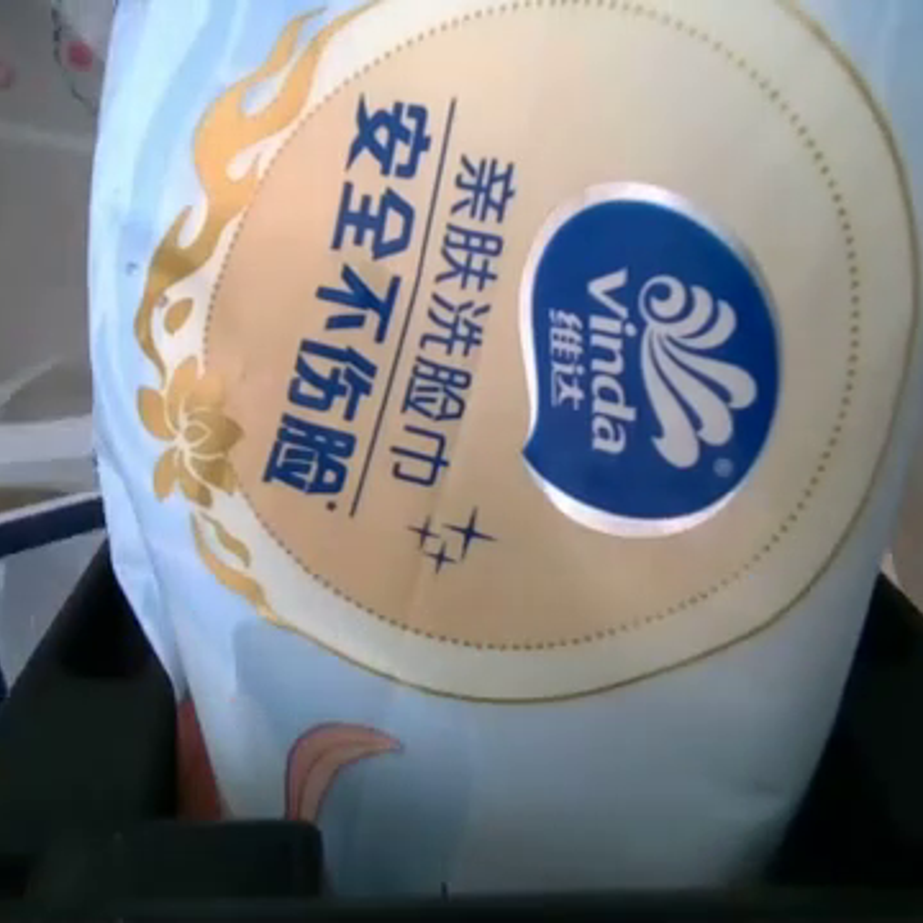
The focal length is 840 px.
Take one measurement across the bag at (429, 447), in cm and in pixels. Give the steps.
Real size ≈ 6.8 cm
Edges: (103, 447), (911, 447)
Apparent size = 911 − 103 = 808 px
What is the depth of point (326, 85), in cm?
6.5
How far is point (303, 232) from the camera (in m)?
0.067
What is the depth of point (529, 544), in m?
0.068
